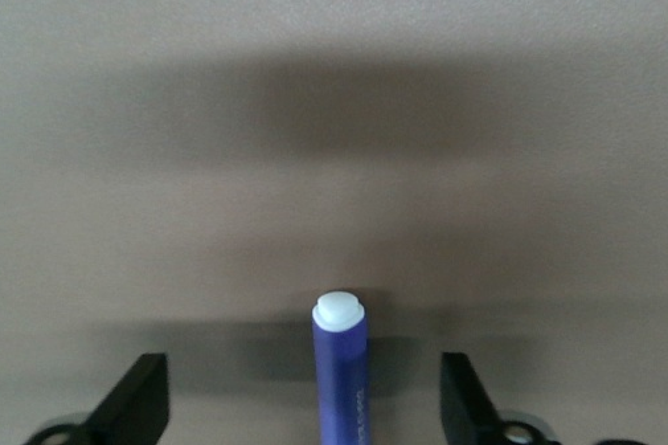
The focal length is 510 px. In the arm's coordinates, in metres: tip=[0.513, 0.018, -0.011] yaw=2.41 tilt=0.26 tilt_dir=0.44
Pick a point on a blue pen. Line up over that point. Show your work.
Blue pen: at (341, 395)
Going straight down, the gripper lands at: (303, 369)
Gap right in the picture ≈ 0.014 m
Gap up in the picture ≈ 0.003 m
Picture right, in the arm's axes = (cos(yaw), sin(yaw)) = (cos(2.41), sin(2.41)) = (-0.744, 0.668)
Picture up, in the arm's axes = (-sin(yaw), cos(yaw)) = (-0.668, -0.744)
Move = gap right * picture right + gap up * picture up = 0.014 * (-0.744, 0.668) + 0.003 * (-0.668, -0.744) = (-0.012, 0.007) m
Goal = tip + move = (0.513, 0.018) + (-0.012, 0.007) = (0.501, 0.025) m
Distance to move = sqrt((-0.012)^2 + 0.007^2) = 0.014 m
Lined up before the move (within 0.02 m)? 0.014 < 0.02, so yes
